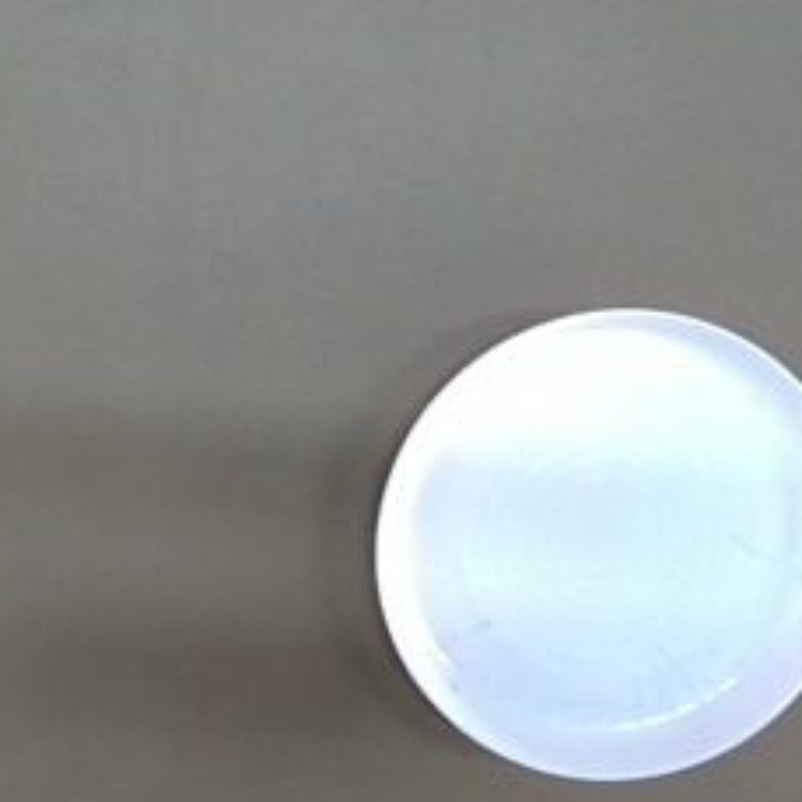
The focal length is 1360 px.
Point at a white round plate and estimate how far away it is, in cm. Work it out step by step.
Pixel: (625, 509)
Endpoints: (446, 716), (790, 371)
Apparent span = √((790 - 446)² + (716 - 371)²) = 487 px
Actual span ≈ 18.4 cm
Depth = focal length · actual span / apparent span = 1360 · 18.4 / 487 = 51.4 cm
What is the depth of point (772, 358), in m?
0.522
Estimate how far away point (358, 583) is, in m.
0.536
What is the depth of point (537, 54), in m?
0.505
